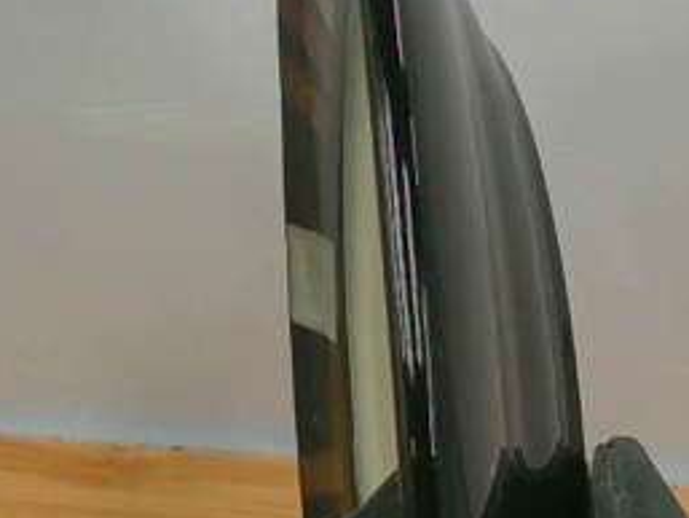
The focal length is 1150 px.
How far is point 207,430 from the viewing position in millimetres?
746

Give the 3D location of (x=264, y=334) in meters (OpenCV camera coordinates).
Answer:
(-0.043, 0.044, 0.689)

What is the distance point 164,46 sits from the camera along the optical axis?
582mm

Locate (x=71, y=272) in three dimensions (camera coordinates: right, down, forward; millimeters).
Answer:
(-146, 9, 682)

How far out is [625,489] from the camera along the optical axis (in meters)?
0.109

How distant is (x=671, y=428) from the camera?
0.687 metres

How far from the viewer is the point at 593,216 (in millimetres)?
601

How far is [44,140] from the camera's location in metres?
0.629

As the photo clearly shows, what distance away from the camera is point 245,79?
0.586 meters

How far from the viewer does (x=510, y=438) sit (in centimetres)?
12.4

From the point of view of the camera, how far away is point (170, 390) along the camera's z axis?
28.74 inches
